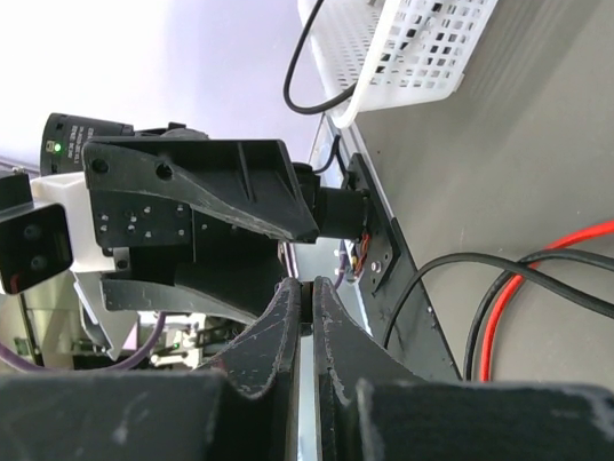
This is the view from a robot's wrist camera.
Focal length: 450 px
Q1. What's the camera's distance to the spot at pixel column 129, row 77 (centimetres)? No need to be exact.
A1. 72

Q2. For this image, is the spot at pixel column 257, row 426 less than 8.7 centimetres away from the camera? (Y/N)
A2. Y

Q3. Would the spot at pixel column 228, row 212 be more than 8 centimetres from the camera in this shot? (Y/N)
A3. Y

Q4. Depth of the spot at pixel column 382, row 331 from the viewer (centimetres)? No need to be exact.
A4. 50

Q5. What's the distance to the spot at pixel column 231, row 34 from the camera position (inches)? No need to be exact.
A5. 27

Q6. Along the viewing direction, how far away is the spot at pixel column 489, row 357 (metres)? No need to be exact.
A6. 0.32

